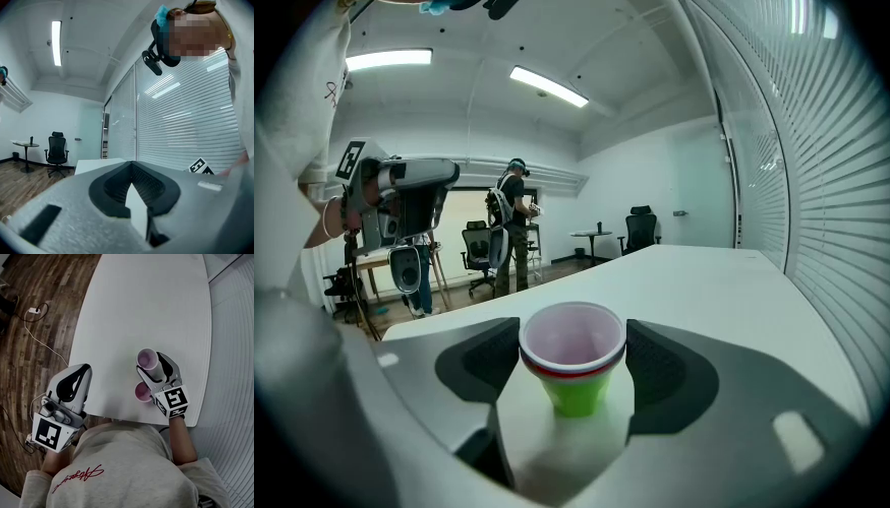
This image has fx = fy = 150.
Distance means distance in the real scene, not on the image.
Input: Can you estimate how far pixel <604, 149> is from pixel <479, 234>?
Output: around 3.11 m
Input: As seen in the photo, which lies farther from the camera: the white table located at <716, 286> or pixel <479, 234>?
Output: pixel <479, 234>
Input: I'd like the distance from the camera to pixel <619, 172>.
Output: around 2.78 m
Input: Where along the depth axis is pixel <568, 152>, counting from the camera?
Output: around 3.45 m
Input: Give me the range from the camera to pixel <711, 214>.
Output: around 1.69 m
Input: How far is pixel <705, 214> from me, looking through this camera?
Output: around 1.77 m
Input: Is the camera more than 1 m away from pixel <604, 149>? Answer yes or no.
Output: yes
Input: Range to pixel <512, 115>?
Output: around 2.46 m
